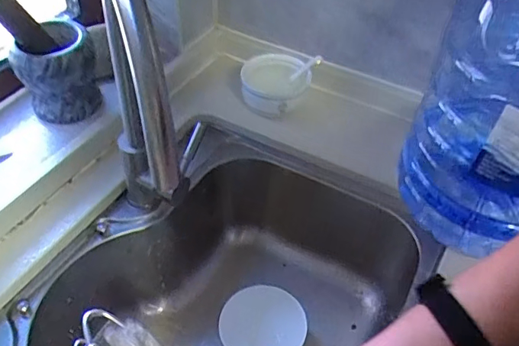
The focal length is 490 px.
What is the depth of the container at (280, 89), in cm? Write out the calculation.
Endpoints: (243, 64), (320, 64)
True size ≈ 13.0 cm
Size in pixels = 320 − 243 = 77 px
Depth = focal length × true size / size in pixels = 490 × 13.0 / 77 = 82.7 cm
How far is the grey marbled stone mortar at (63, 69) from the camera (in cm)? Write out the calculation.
Endpoints: (40, 23), (90, 117)
True size ≈ 15.7 cm
Size in pixels = √((90 − 40)² + (117 − 23)²) = 106 px
Depth = focal length × true size / size in pixels = 490 × 15.7 / 106 = 72.6 cm
